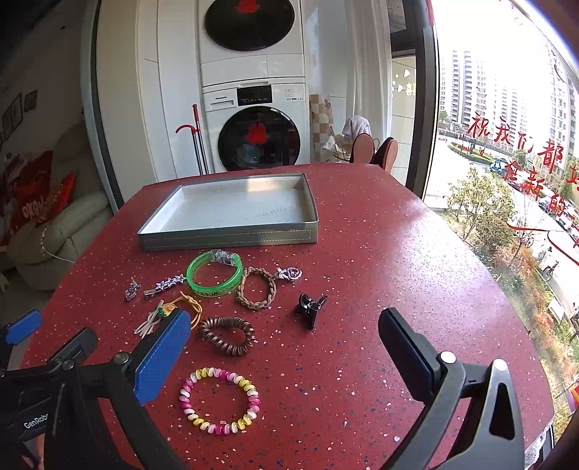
What's the extra depth of the spot at pixel [270, 124] beyond the red speckled desk at [398, 253], in mm? A rough figure will do. Answer in JSON. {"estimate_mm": 856}
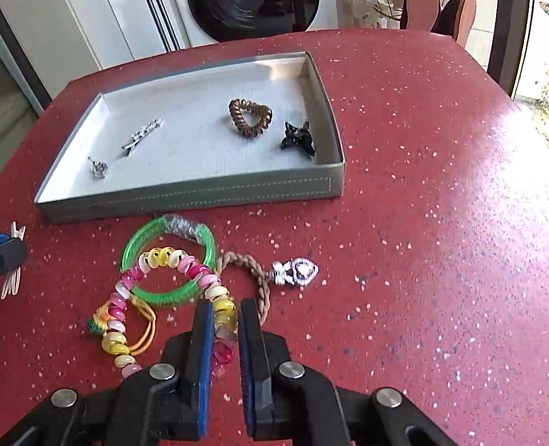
What's the extra depth of the spot at pixel [73, 35] beyond the spot at pixel [216, 89], in mm? A rough figure will do. Answer in JSON. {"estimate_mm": 384}
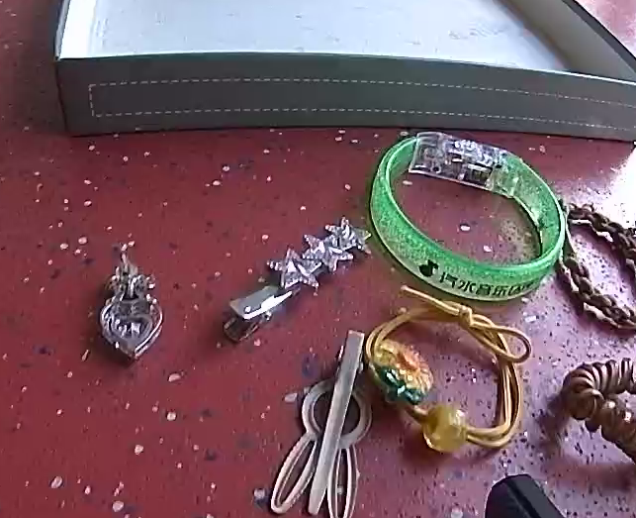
What's the extra depth of the spot at pixel [549, 118] beyond the spot at pixel [162, 381], in mm? A rough figure will do. Answer in JSON. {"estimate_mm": 128}
